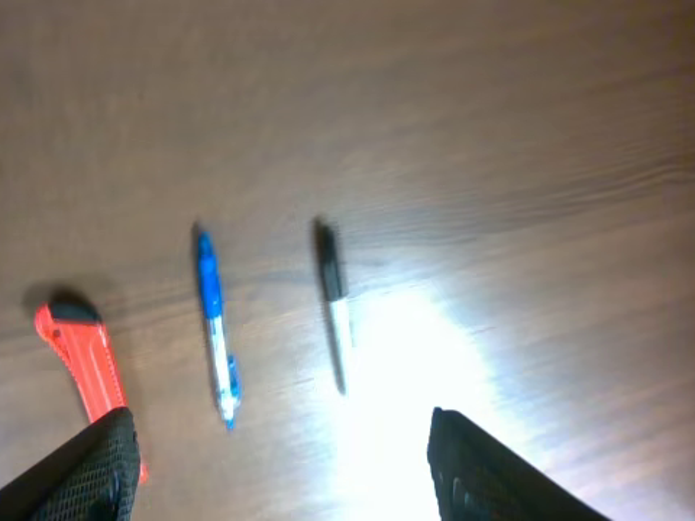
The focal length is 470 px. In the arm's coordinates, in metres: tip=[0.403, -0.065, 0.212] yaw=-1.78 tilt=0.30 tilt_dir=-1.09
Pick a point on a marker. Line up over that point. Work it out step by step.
Marker: at (327, 255)
Going straight down, the gripper lands at: (208, 235)
Gap right in the image ≈ 0.080 m
Gap up in the image ≈ -0.017 m
Image right, in the arm's axes = (cos(yaw), sin(yaw)) = (cos(-1.78), sin(-1.78)) = (-0.208, -0.978)
Image up, in the arm's axes = (-sin(yaw), cos(yaw)) = (0.978, -0.208)
Move = gap right × image right + gap up × image up = 0.080 × (-0.208, -0.978) + (-0.017) × (0.978, -0.208) = (-0.033, -0.075) m
Goal = tip + move = (0.403, -0.065) + (-0.033, -0.075) = (0.370, -0.140) m
Distance to move = √((-0.033)² + (-0.075)²) = 0.082 m
Lined up already (within 0.02 m)? 0.082 ≥ 0.02, so no
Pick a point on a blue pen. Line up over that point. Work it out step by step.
Blue pen: at (228, 391)
Going straight down, the gripper lands at: (208, 235)
Gap right in the image ≈ 0.010 m
Gap up in the image ≈ -0.111 m
Image right, in the arm's axes = (cos(yaw), sin(yaw)) = (cos(-1.78), sin(-1.78)) = (-0.208, -0.978)
Image up, in the arm's axes = (-sin(yaw), cos(yaw)) = (0.978, -0.208)
Move = gap right × image right + gap up × image up = 0.010 × (-0.208, -0.978) + (-0.111) × (0.978, -0.208) = (-0.111, 0.013) m
Goal = tip + move = (0.403, -0.065) + (-0.111, 0.013) = (0.292, -0.052) m
Distance to move = √((-0.111)² + 0.013²) = 0.112 m
Lined up already (within 0.02 m)? 0.112 ≥ 0.02, so no
